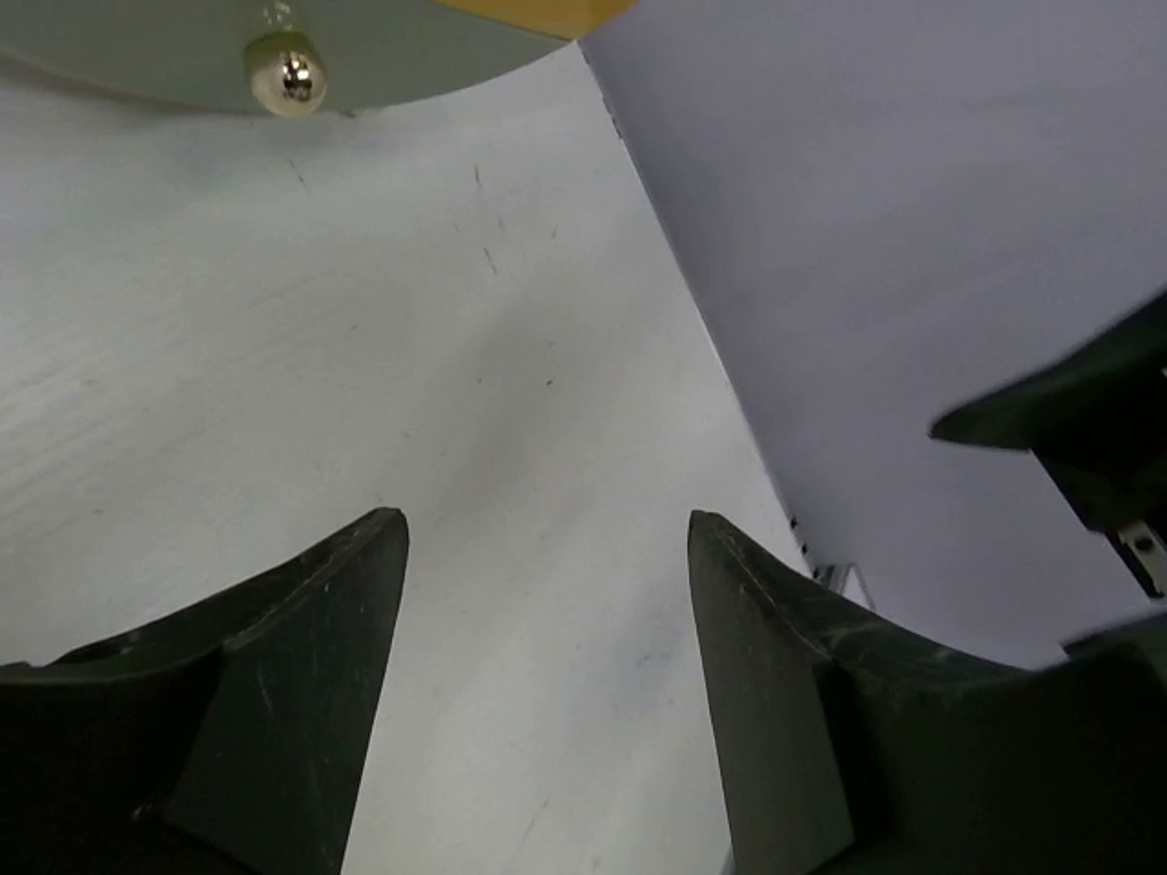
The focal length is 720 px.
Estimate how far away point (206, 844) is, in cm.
7.4
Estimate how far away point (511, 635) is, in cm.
32.3
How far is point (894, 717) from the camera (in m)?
0.05
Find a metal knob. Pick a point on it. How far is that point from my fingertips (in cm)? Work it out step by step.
Where the fingertips would meet: pixel (543, 525), depth ≈ 14.9 cm
Metal knob: pixel (285, 68), depth ≈ 20.3 cm
Ahead = object depth - fingertip depth = 20.3 - 14.9 = 5.4 cm
Right of the fingertips ≈ -7.6 cm
Down from the fingertips ≈ -12.4 cm
Total distance = √(ahead² + right² + down²) = √(5.4² + (-7.6)² + (-12.4)²) = 15.5 cm
